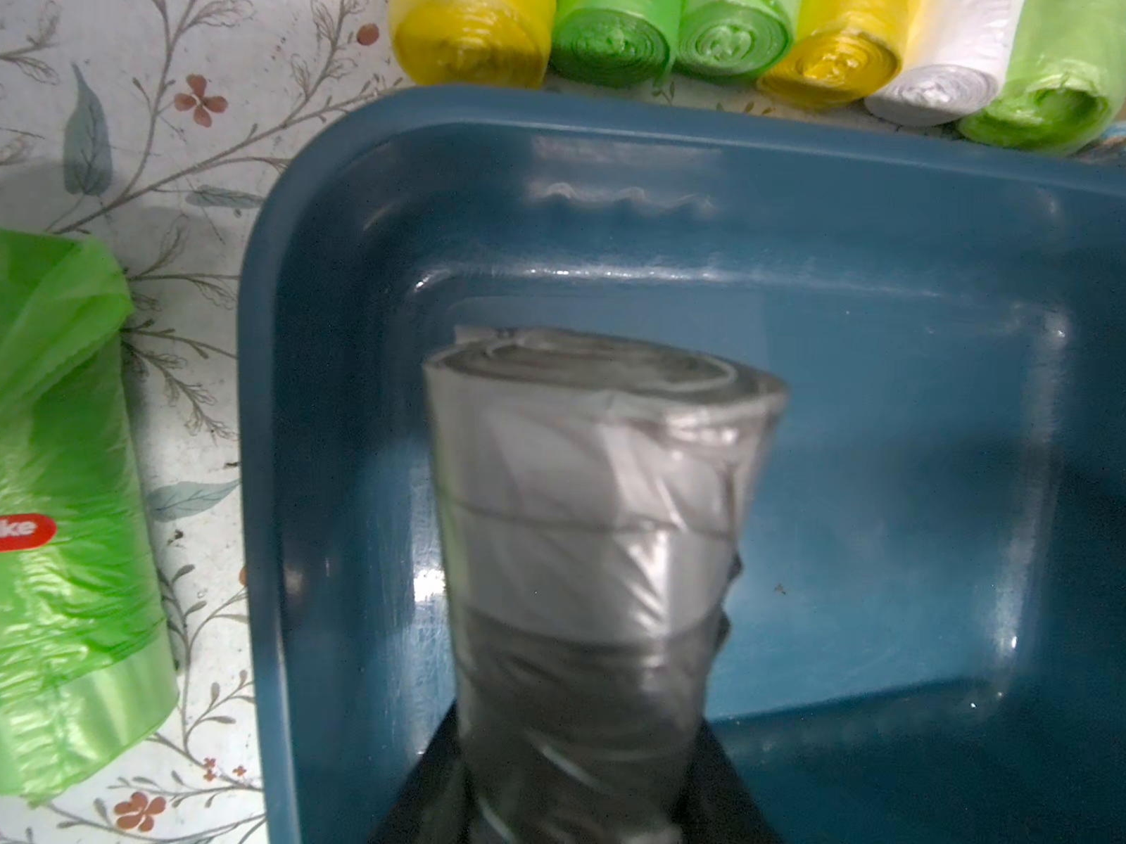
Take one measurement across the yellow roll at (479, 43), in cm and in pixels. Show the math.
Actual size ~ 4.6 cm
Edge pixels: (393, 43), (550, 43)
Size in the image = 550 - 393 = 157 px
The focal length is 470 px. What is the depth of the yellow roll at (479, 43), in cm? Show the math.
Depth = focal length * actual size / size in the image = 470 * 4.6 / 157 = 13.8 cm
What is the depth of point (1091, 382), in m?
0.221
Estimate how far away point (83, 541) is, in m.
0.135
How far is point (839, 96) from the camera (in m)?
0.187
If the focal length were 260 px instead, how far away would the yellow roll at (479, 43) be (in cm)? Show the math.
Depth = focal length * actual size / size in the image = 260 * 4.6 / 157 = 7.6 cm
